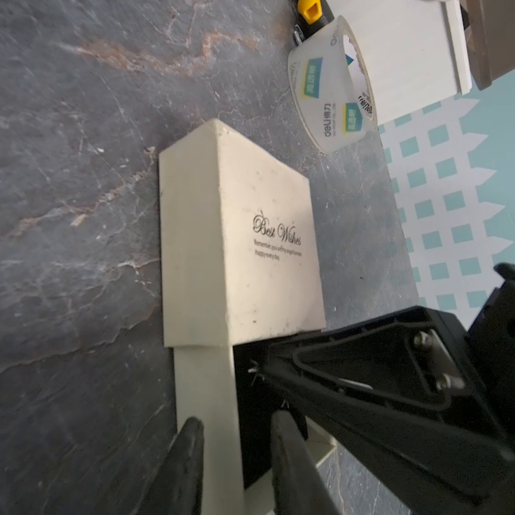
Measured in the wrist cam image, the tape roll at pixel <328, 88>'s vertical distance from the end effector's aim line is 10 centimetres up.
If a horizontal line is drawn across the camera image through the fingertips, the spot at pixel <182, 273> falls above it.
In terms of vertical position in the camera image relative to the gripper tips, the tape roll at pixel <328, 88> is further up.
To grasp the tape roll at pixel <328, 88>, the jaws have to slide right.
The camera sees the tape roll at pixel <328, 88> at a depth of 26 centimetres.
